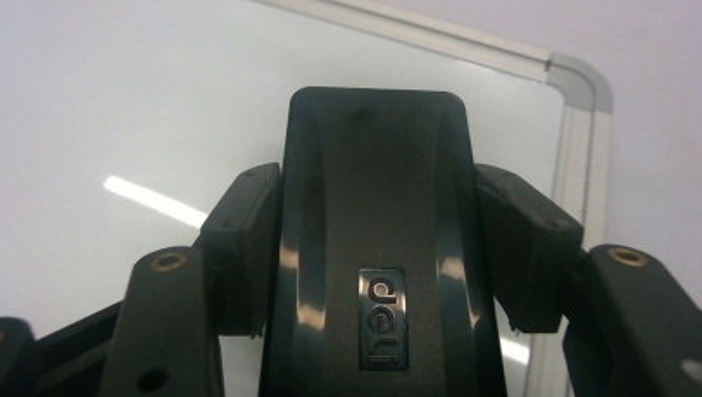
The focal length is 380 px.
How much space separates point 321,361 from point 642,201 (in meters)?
0.133

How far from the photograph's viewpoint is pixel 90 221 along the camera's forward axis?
0.114 metres

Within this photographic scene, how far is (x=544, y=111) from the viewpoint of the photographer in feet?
0.474

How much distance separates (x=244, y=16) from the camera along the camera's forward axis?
156 mm

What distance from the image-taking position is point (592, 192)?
12.6 cm

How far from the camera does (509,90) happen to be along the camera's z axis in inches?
5.82

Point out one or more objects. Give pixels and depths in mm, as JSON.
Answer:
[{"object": "black eraser", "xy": [378, 204], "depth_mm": 84}, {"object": "whiteboard", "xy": [112, 100], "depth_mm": 134}]

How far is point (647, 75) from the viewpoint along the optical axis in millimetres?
166

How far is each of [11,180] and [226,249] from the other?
0.332 feet

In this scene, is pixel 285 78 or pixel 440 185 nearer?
pixel 440 185

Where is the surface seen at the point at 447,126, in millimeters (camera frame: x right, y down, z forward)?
(25, -18, 96)

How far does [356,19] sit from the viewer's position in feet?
0.515

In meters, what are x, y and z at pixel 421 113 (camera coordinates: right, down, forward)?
(0.018, -0.022, 0.097)

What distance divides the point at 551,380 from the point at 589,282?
0.174ft

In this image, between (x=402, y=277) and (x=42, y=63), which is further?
(x=42, y=63)

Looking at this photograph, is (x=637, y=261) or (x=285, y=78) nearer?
(x=637, y=261)

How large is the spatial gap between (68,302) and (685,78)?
0.821ft

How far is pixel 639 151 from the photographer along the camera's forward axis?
0.480 ft
